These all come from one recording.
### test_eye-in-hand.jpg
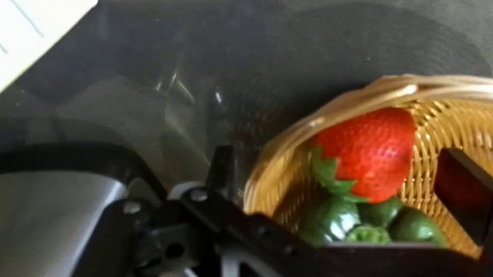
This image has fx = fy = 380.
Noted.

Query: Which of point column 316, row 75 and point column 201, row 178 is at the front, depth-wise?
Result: point column 316, row 75
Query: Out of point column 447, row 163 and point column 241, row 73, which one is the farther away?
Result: point column 241, row 73
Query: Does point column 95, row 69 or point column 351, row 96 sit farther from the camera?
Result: point column 95, row 69
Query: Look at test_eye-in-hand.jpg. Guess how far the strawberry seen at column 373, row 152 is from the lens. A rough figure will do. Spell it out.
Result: one hundred sixty-two millimetres
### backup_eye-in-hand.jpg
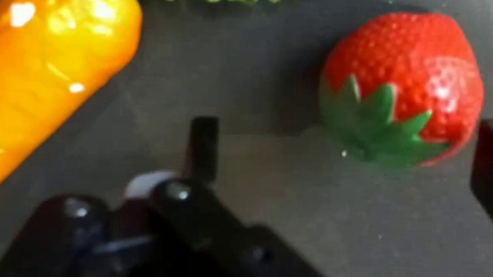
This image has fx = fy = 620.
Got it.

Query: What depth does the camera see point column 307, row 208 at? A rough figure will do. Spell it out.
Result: two hundred twenty-two millimetres
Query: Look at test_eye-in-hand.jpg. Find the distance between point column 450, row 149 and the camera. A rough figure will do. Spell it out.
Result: one hundred forty-eight millimetres
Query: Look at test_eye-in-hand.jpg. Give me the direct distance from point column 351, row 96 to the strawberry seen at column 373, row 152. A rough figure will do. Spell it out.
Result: twenty-seven millimetres
